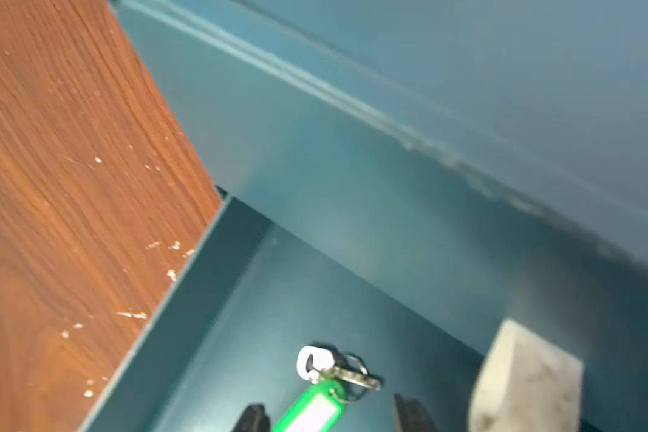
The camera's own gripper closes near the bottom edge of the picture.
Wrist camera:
Question: up or down in the cam view to aim at the green tag at pixel (306, 428)
Answer: Down.

Question: Sideways move to line up with the green tag at pixel (306, 428), please. Use centimetres.
Answer: Left: 0.1 cm.

Question: how far is the green tag at pixel (306, 428) in front of gripper along the direction its pointing
Use centimetres.
Answer: 6.8 cm.

